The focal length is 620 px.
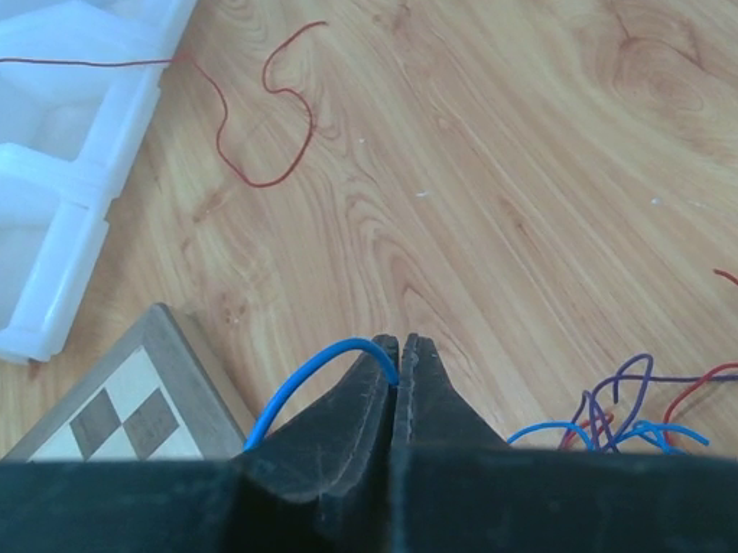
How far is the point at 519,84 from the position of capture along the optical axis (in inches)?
13.80

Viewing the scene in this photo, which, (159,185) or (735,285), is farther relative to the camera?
(159,185)

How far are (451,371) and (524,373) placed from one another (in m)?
0.037

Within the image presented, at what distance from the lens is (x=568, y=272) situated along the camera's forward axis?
0.293 m

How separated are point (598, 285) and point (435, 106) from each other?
0.156 meters

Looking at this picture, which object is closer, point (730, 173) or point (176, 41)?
point (730, 173)

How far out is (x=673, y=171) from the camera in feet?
0.942

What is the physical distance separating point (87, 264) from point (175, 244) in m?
0.064

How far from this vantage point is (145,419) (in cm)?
35.0

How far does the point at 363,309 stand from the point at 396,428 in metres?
0.252

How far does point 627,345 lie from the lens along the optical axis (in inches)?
10.49

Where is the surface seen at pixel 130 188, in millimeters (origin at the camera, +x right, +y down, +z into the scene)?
(-179, -66, 483)

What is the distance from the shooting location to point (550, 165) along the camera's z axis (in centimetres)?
32.0

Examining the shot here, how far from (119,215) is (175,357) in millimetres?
167

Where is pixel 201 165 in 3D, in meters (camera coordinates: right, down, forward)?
(-0.119, -0.080, 0.455)

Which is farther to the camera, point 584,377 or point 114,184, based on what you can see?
point 114,184

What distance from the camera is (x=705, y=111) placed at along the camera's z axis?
0.954 feet

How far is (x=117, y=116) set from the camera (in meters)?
0.458

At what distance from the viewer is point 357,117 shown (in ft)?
1.312

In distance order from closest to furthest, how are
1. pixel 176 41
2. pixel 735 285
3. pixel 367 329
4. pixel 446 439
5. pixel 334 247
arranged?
pixel 446 439
pixel 735 285
pixel 367 329
pixel 334 247
pixel 176 41

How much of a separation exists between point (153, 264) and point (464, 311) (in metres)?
0.232

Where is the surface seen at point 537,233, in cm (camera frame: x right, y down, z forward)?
(8.6, -2.2, 30.9)

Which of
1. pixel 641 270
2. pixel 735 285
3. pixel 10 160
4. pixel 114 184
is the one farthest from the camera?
pixel 114 184
